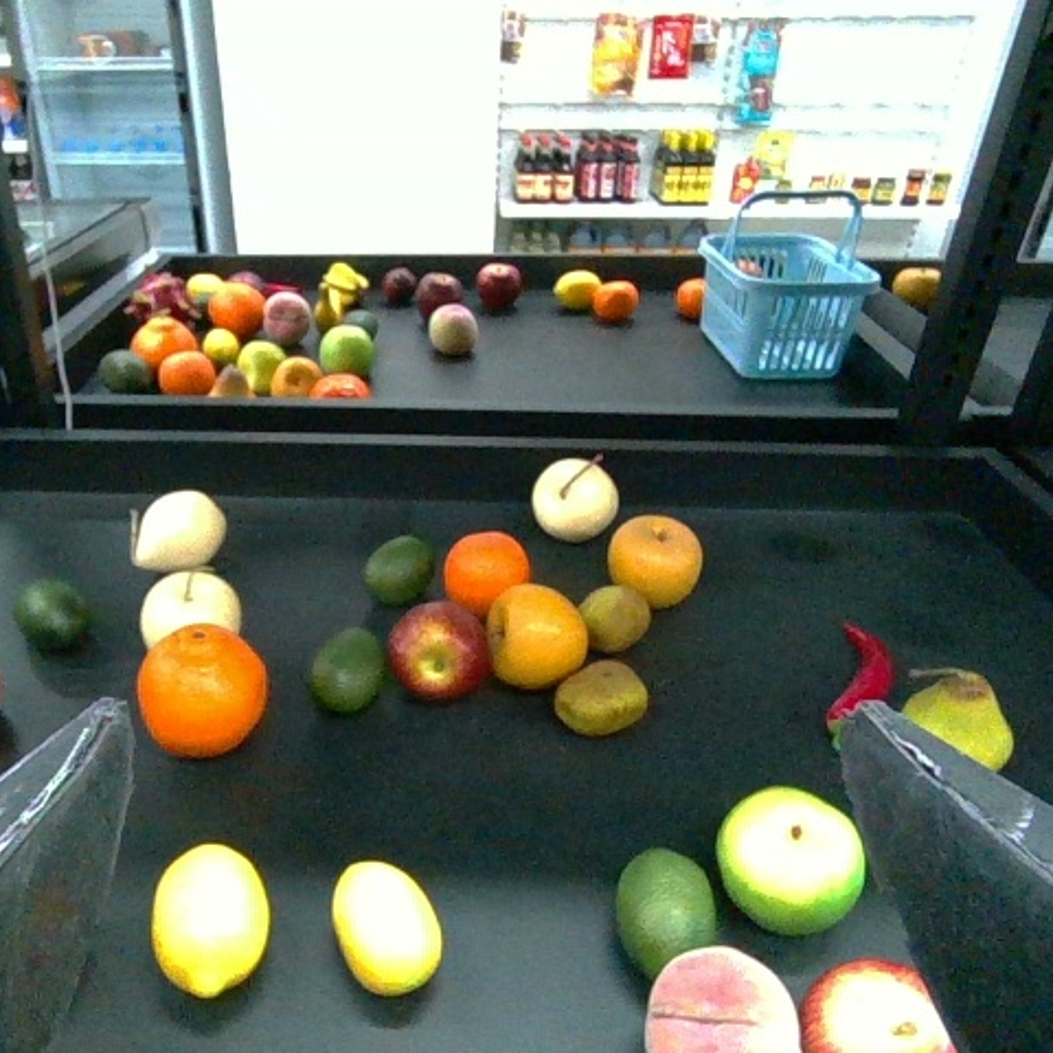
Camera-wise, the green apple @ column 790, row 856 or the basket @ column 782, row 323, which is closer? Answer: the green apple
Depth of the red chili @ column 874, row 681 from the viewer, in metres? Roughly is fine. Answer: approximately 0.70 metres
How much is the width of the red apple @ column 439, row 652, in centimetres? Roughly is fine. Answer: approximately 8 centimetres
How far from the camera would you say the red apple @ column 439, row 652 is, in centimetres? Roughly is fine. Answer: approximately 69 centimetres
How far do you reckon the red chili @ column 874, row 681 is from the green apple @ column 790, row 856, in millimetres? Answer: approximately 256 millimetres
